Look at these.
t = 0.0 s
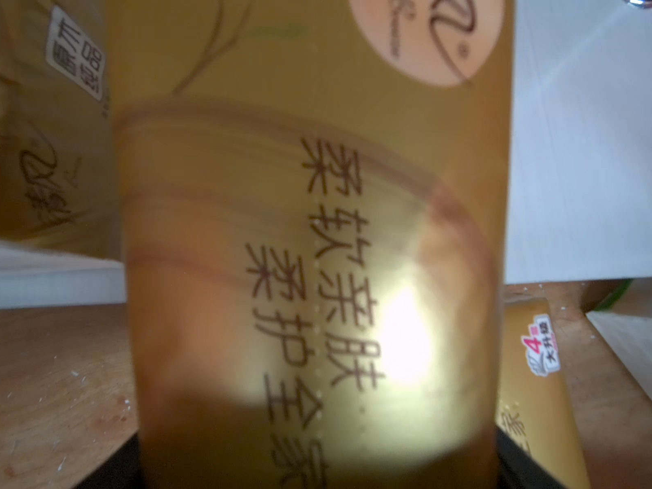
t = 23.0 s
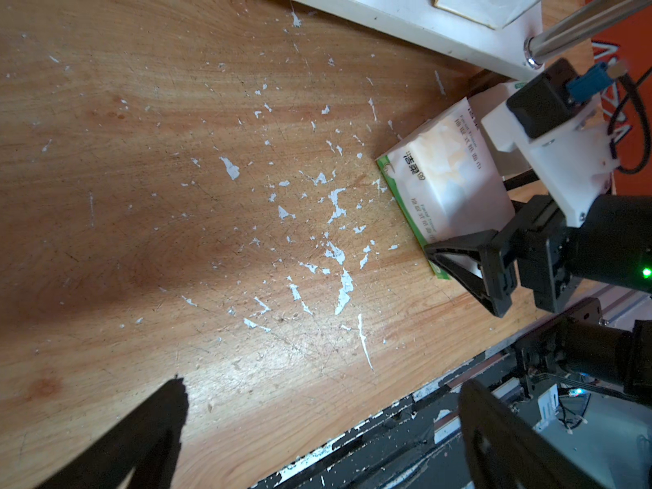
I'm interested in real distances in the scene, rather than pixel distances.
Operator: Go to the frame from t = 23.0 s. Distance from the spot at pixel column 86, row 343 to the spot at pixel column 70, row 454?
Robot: About 6.3 centimeters.
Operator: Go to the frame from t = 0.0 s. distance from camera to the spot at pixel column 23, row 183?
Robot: Approximately 8.3 centimeters.
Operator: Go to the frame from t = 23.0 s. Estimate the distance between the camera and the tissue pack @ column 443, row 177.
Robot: Estimated at 24.8 centimeters.
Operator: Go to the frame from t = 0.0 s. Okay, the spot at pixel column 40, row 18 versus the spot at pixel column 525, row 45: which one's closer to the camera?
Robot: Closer: the spot at pixel column 40, row 18
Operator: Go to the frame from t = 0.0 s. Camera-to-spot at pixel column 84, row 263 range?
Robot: Depth: 11.4 centimeters.
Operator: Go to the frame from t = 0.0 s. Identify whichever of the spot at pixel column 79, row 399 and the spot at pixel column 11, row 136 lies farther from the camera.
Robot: The spot at pixel column 79, row 399, by depth.
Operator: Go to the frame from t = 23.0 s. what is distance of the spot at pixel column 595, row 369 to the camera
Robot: Around 35.4 centimeters.
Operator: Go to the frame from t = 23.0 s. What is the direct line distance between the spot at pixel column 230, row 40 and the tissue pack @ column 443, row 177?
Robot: It comes to 20.9 centimeters.
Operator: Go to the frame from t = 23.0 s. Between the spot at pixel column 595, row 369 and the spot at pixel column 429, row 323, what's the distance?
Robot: They're about 24.2 centimeters apart.
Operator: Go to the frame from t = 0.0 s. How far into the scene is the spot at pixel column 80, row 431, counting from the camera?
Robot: Close to 18.4 centimeters.
